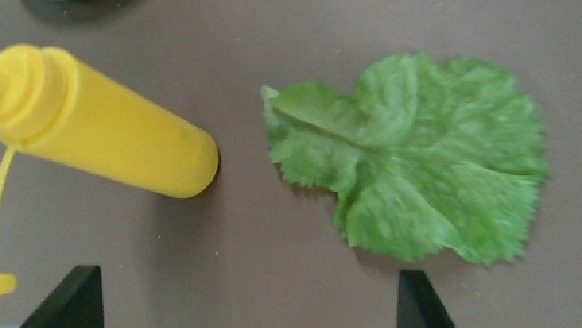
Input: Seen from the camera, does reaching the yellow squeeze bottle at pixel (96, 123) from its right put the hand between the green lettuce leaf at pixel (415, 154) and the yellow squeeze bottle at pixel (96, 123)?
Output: Yes
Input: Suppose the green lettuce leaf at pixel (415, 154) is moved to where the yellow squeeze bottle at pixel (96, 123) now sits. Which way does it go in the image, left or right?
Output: Left
